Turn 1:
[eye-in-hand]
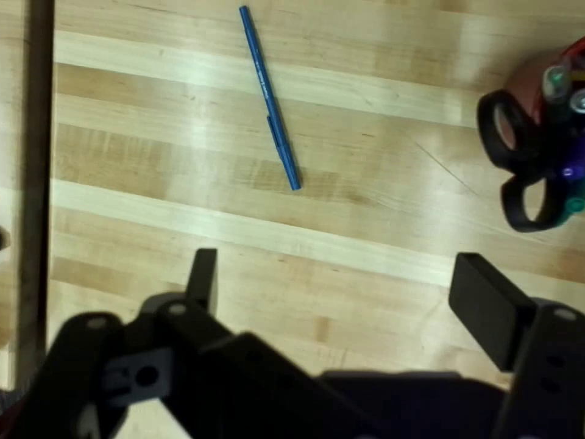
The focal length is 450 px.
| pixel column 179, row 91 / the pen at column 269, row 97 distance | 3.0 in. |
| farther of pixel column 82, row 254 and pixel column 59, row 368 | Pixel column 82, row 254. |
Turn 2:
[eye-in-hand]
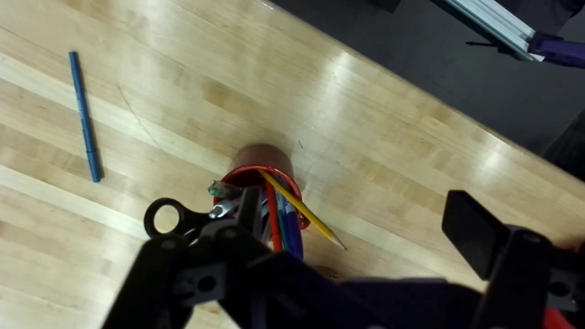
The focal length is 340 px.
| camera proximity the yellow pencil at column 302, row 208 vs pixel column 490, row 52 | The yellow pencil at column 302, row 208. |
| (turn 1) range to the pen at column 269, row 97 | 14.1 in. |
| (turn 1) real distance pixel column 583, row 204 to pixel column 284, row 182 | 8.3 in. |
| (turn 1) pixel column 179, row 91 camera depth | 14.5 in. |
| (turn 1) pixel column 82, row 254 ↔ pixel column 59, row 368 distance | 14.4 in. |
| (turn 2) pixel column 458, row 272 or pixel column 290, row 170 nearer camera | Pixel column 290, row 170. |
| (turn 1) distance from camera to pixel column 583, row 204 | 9.1 in. |
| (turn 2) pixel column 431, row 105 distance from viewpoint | 15.6 in. |
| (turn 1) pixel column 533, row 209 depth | 14.5 in. |
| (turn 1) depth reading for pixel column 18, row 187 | 15.9 in. |
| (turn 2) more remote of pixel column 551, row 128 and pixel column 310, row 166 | Pixel column 551, row 128. |
